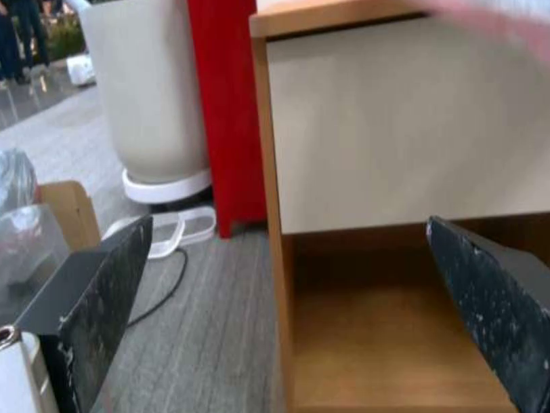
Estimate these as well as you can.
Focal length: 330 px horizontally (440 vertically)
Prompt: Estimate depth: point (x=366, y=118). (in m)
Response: Roughly 0.30 meters

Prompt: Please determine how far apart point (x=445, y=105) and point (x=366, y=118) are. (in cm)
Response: Roughly 7 centimeters

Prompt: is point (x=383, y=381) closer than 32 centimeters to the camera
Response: No

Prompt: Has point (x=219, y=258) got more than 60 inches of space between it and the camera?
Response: No

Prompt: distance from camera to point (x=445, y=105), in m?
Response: Roughly 0.30 meters

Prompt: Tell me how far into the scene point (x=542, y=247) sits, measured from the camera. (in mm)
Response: Roughly 515 millimeters

